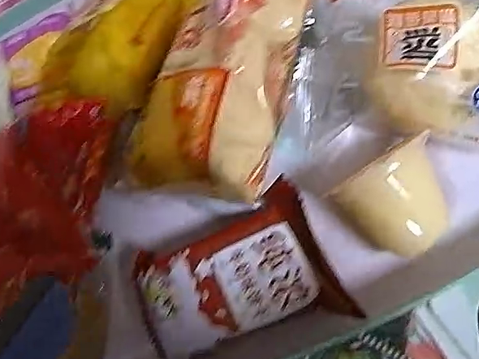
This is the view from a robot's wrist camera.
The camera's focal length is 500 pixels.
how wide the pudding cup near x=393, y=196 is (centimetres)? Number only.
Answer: 3.5
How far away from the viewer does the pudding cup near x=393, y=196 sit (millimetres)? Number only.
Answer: 167
